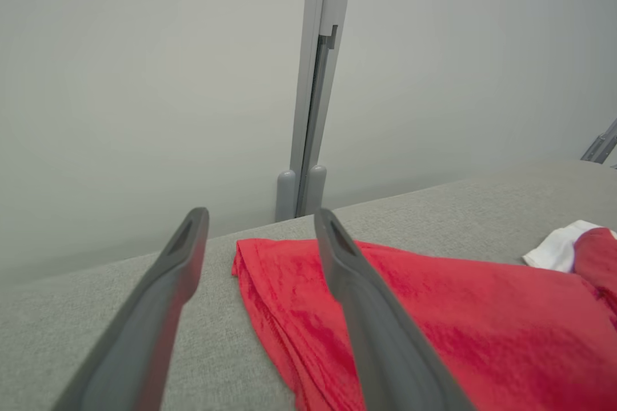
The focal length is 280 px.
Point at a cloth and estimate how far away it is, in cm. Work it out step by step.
Pixel: (553, 256)
Endpoints: (552, 231), (574, 258)
Size in pixels = √((574 - 552)² + (258 - 231)²) = 35 px
Physical size ≈ 3.2 cm
Depth = focal length × physical size / size in pixels = 280 × 3.2 / 35 = 25.6 cm
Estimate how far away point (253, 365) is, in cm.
18.2
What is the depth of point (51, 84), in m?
0.363
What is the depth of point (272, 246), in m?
0.259
